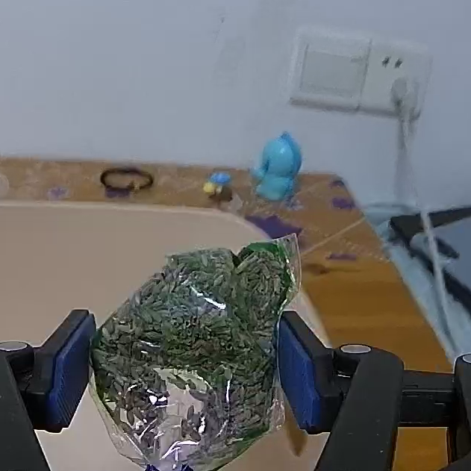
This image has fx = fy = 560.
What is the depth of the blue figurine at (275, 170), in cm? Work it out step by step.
Actual span ≈ 7.7 cm
Opposite edges: (268, 200), (286, 133)
Span in the image = √((286 − 268)² + (200 − 133)²) = 69 px
Depth = focal length × actual span ÷ span in the image = 560 × 7.7 ÷ 69 = 62.5 cm
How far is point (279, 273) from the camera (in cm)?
14.2
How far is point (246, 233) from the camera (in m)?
0.31
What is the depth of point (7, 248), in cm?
32.3
